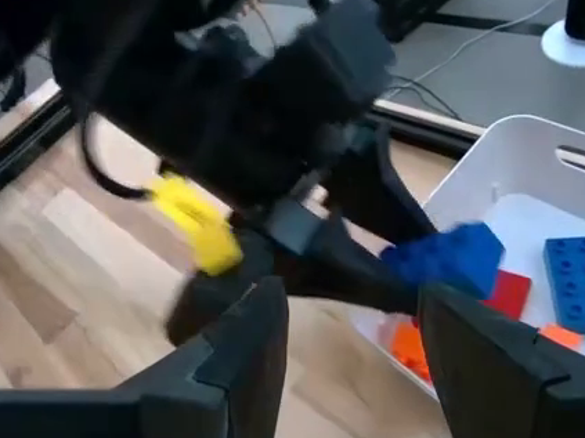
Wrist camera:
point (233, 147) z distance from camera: 19.7 centimetres
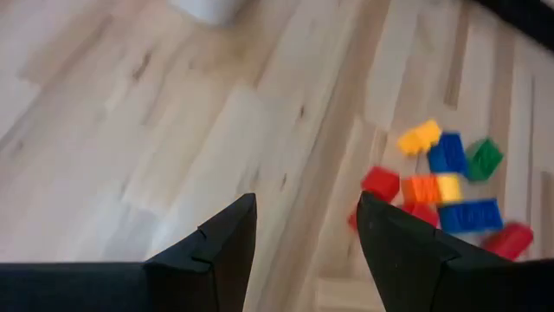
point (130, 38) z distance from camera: 25.6 centimetres
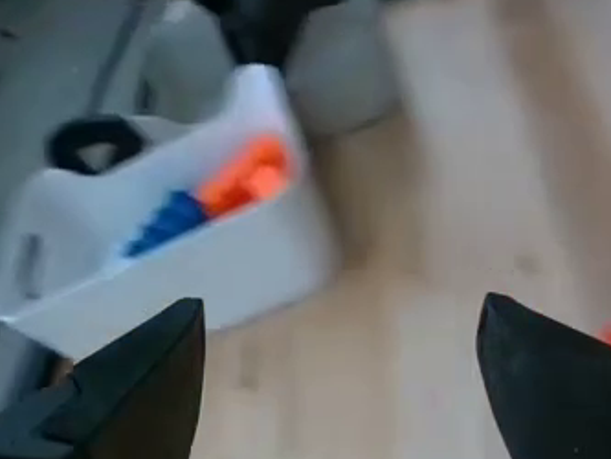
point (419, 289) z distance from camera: 32.3 centimetres
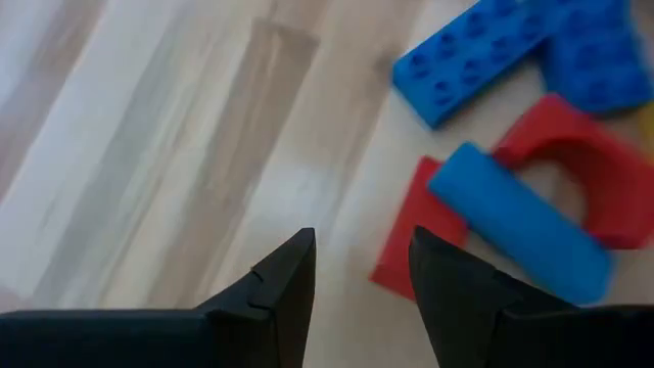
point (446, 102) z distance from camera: 14.3 centimetres
